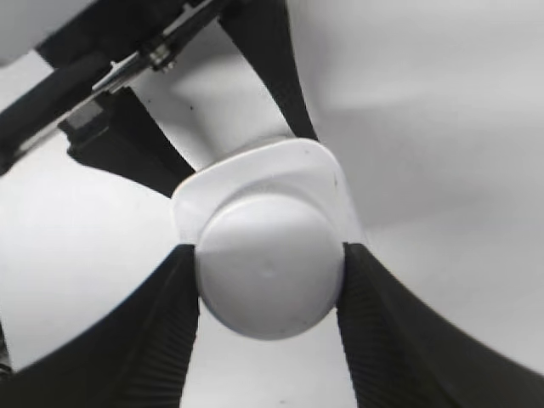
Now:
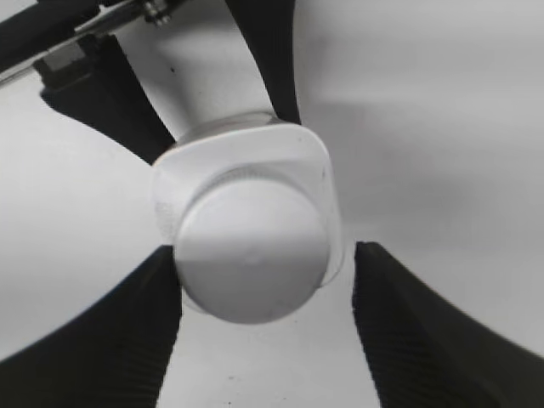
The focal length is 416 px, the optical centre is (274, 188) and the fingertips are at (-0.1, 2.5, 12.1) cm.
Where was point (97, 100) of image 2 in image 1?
[118, 150]
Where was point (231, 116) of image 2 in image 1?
[250, 143]
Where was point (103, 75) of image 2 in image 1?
[119, 126]
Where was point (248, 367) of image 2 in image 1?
[296, 390]
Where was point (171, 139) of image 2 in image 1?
[192, 173]
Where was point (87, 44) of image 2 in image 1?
[104, 100]
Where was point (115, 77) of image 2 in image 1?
[133, 126]
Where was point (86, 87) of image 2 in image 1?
[106, 139]
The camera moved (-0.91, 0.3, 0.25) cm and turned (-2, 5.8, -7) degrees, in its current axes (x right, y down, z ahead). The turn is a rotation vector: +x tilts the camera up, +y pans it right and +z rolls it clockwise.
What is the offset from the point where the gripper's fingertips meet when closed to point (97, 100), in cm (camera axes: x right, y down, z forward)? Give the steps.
Same point in image 1: (118, 150)
Lens distortion: small
Corrected for the turn = (118, 150) rotated by (2, -5.8, 7) degrees = (74, 111)
Parallax in x = 74 - 97 = -23 px
Pixels from centre = 74 - 274 = -200 px
Depth = (focal length * move right - pixels from centre * move ahead) / parallax = (416 * (-0.91) - (-200) * 0.25) / (-23) = (-378.56 - (-50)) / (-23) = -328.56 / (-23) = 14.3 cm
Right of the camera = (x - centre x) * depth / focal length = (97 - 274) * 14.3 / 416 = -6.1 cm
Down from the camera = (y - centre y) * depth / focal length = (100 - 188) * 14.3 / 416 = -3.0 cm
Offset = (right, down, depth) - fingertips = (-6.1, -3.0, 14.3) - (-0.1, 2.5, 12.1) = (-6.0, -5.5, 2.2) cm
Between the fingers? no
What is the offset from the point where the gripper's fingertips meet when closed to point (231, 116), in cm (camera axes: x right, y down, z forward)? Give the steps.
Same point in image 1: (250, 143)
Lens distortion: small
Corrected for the turn = (250, 143) rotated by (2, -5.8, 7) degrees = (214, 122)
Parallax in x = 214 - 231 = -17 px
Pixels from centre = 214 - 274 = -60 px
Depth = (focal length * move right - pixels from centre * move ahead) / parallax = (416 * (-0.91) - (-60) * 0.25) / (-17) = (-378.56 - (-15)) / (-17) = -363.56 / (-17) = 21.4 cm
Right of the camera = (x - centre x) * depth / focal length = (231 - 274) * 21.4 / 416 = -2.2 cm
Down from the camera = (y - centre y) * depth / focal length = (116 - 188) * 21.4 / 416 = -3.7 cm
Offset = (right, down, depth) - fingertips = (-2.2, -3.7, 21.4) - (-0.1, 2.5, 12.1) = (-2.1, -6.2, 9.3) cm
Between the fingers? no
